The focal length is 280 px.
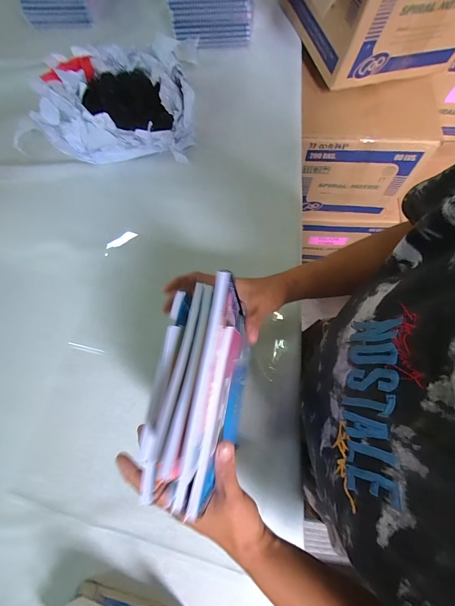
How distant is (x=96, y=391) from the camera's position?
0.476m

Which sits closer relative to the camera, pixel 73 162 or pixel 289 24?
pixel 73 162

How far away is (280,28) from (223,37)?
16.0cm

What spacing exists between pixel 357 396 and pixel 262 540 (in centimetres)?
16.8

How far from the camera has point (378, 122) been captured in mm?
820

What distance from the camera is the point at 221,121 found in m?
0.656

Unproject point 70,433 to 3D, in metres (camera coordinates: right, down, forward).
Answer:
(-0.253, 0.211, 0.454)

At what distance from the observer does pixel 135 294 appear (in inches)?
21.10

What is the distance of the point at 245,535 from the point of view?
0.255 meters

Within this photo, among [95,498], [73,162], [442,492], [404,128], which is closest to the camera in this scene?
[442,492]

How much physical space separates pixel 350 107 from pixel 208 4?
423 mm

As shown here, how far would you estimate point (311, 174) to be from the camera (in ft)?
2.540

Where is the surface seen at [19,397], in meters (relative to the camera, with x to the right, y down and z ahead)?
(-0.355, 0.162, 0.480)

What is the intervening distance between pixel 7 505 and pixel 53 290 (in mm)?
353

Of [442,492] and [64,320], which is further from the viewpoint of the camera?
[64,320]

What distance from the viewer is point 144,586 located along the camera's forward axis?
1.255ft

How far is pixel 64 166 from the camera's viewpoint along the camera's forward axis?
62.2 cm

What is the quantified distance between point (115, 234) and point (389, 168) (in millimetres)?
704

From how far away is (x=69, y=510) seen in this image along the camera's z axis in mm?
416

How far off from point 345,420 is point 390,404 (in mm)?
45

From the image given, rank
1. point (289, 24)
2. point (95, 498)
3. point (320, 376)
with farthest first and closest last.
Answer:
point (289, 24) → point (95, 498) → point (320, 376)

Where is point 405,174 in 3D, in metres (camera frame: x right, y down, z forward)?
(0.469, -0.339, 0.744)

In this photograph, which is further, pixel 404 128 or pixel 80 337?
pixel 404 128
